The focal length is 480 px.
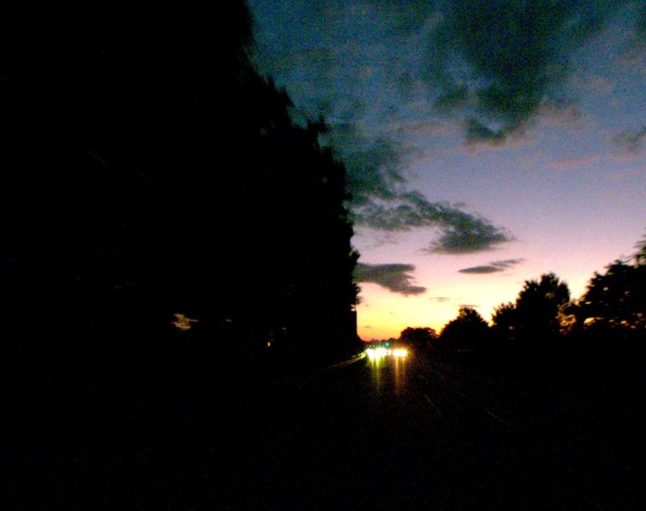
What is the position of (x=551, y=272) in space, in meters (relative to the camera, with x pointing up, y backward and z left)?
(-1.92, -61.66, -30.58)

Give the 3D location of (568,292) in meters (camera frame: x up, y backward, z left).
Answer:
(-4.47, -59.23, -31.99)

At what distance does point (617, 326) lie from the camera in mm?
44182

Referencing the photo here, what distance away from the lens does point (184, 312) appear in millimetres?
15627

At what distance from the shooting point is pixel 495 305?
74.0 m

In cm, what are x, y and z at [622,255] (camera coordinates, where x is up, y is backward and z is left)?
(22, -3483, -2296)

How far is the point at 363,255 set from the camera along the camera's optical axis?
39.4 m

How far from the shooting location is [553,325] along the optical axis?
57781 mm

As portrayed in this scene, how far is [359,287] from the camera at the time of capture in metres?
32.7

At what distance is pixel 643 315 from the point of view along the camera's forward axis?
3584cm

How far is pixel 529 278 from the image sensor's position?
6278 cm

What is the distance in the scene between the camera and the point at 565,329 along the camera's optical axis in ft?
201
